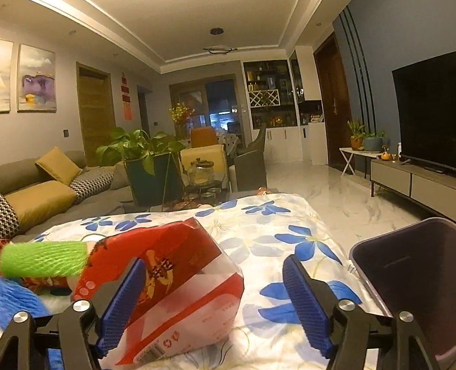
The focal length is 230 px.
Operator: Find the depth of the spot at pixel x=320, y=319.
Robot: It's 0.07 meters away.
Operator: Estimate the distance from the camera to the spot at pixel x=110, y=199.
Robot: Estimated at 1.59 meters.
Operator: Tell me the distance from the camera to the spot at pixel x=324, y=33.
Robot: Around 2.96 meters.
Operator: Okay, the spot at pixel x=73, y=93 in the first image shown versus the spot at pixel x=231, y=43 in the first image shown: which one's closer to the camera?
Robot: The spot at pixel x=73, y=93 in the first image shown is closer.
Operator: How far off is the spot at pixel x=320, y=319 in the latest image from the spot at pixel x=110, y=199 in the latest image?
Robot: ~1.79 meters
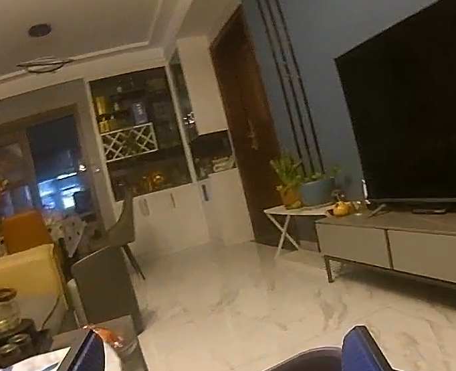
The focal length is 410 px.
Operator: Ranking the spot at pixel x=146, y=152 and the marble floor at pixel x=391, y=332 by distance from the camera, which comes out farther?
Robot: The spot at pixel x=146, y=152 is the farther one.
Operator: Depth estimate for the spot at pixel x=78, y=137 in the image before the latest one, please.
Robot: Estimated at 2.34 meters.
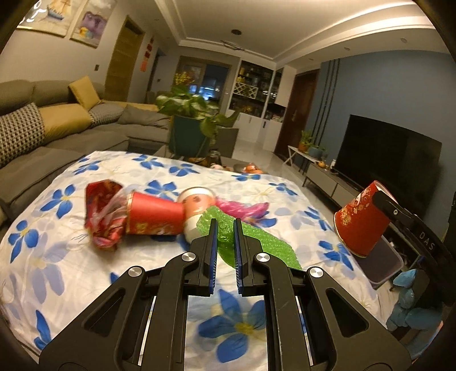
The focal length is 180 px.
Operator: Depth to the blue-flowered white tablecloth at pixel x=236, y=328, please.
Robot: Maybe 0.14 meters.
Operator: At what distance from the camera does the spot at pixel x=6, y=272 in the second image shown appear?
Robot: I'd estimate 1.94 meters.
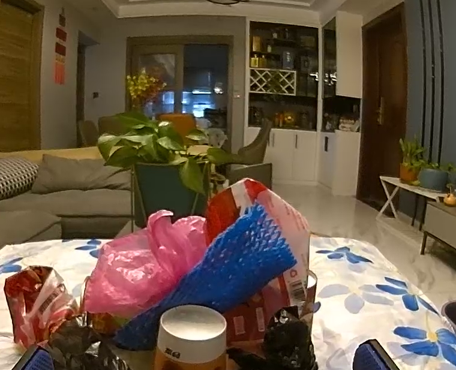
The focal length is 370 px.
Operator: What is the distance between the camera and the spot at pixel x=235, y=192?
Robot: The depth is 0.33 meters.
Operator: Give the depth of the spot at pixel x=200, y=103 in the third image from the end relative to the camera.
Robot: It's about 4.55 meters away.
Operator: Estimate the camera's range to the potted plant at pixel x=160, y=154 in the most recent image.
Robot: Depth: 0.72 meters.
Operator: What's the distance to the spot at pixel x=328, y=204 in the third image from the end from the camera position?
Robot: The spot at pixel x=328, y=204 in the third image from the end sits about 2.58 meters away.
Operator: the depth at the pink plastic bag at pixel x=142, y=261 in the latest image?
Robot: About 0.30 meters.
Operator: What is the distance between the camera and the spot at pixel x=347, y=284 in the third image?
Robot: I'd estimate 0.20 meters.
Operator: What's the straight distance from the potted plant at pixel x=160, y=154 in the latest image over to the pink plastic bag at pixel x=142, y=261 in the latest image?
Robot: I get 0.44 meters.
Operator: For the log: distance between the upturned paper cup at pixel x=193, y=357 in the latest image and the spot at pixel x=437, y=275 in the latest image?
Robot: The distance is about 2.19 meters.
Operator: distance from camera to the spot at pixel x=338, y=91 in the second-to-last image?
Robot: It's about 2.15 meters away.
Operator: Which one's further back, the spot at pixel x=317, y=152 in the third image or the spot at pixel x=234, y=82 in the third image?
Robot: The spot at pixel x=234, y=82 in the third image, it's more distant.
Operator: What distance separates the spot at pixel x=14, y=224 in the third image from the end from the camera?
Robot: About 2.89 meters from the camera.
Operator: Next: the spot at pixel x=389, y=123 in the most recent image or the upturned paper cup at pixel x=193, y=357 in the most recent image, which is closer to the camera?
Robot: The upturned paper cup at pixel x=193, y=357 in the most recent image is the nearer one.
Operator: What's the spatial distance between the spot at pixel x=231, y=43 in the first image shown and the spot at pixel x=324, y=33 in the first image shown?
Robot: Best guess: 1.80 meters.
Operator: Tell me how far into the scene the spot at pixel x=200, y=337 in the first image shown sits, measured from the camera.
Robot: 0.14 meters from the camera.
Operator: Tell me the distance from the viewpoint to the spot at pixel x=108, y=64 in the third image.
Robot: The camera is 1.65 meters from the spot at pixel x=108, y=64 in the third image.
